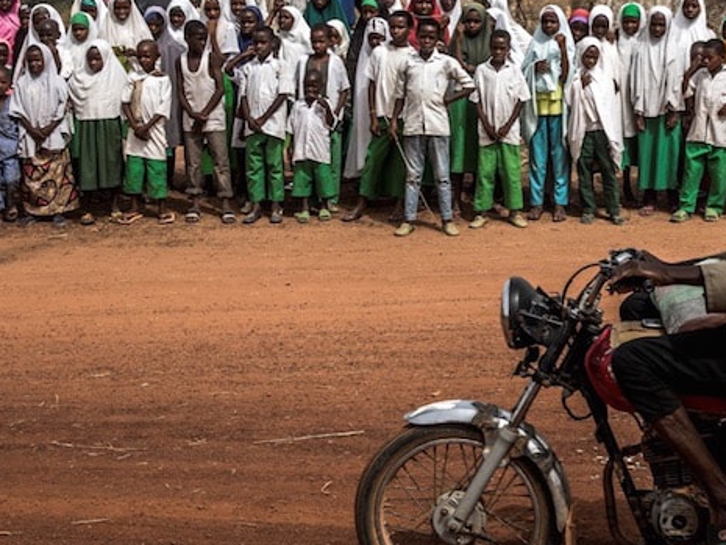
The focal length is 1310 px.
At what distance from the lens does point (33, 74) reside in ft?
39.3

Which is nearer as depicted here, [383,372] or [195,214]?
[383,372]

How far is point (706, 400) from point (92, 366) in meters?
4.47

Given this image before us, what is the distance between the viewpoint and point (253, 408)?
22.4ft

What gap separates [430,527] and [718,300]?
1.33m

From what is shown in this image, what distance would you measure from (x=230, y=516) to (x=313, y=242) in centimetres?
588

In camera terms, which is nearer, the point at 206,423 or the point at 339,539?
the point at 339,539

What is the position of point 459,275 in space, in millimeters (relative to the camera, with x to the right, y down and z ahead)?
(720, 24, 9784)

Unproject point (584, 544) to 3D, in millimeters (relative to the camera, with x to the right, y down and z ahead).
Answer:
(848, 1040, 5030)

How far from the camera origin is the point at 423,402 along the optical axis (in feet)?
22.3

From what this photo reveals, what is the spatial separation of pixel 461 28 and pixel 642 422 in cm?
839

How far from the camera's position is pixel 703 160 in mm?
11782

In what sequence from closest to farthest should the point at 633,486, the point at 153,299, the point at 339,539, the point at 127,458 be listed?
the point at 633,486
the point at 339,539
the point at 127,458
the point at 153,299

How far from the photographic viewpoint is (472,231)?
11.5 m

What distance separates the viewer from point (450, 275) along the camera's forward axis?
9.79 m

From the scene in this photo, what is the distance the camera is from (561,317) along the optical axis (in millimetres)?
4249

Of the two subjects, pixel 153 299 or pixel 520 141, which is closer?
pixel 153 299

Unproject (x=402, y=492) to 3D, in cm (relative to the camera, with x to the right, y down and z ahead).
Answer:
(14, 75, 457)

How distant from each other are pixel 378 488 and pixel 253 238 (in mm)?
7041

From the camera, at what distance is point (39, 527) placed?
540cm

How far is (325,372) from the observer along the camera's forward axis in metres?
7.43

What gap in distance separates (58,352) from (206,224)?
3.99m

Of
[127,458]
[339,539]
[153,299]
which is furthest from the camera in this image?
[153,299]
